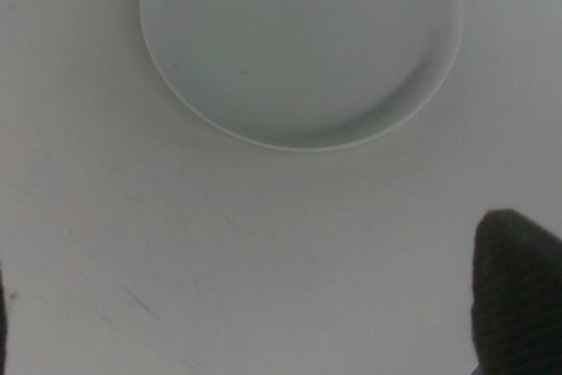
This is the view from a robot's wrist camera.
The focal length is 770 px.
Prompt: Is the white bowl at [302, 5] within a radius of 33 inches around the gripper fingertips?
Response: yes

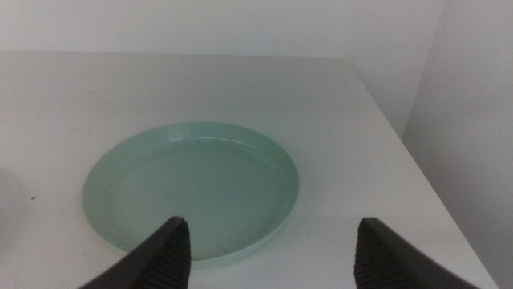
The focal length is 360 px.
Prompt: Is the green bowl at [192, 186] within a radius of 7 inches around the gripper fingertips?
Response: no

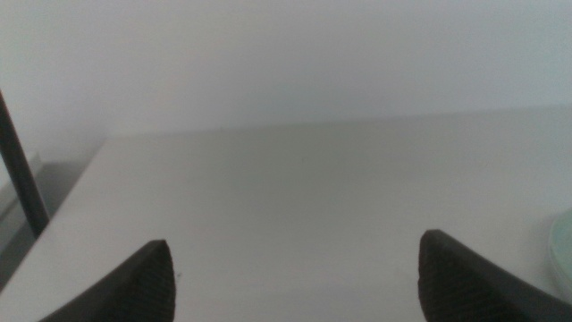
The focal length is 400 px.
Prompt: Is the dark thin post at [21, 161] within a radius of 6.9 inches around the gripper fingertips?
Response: no

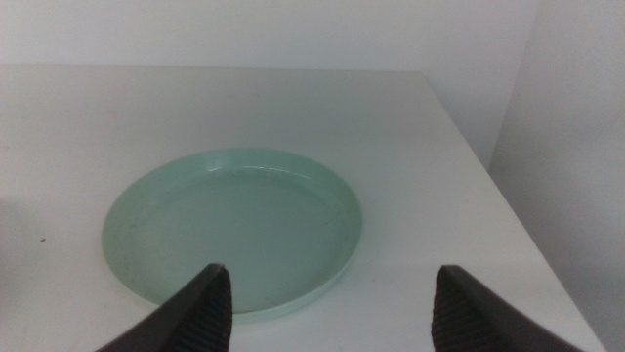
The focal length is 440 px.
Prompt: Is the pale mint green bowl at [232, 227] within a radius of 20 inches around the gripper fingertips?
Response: yes

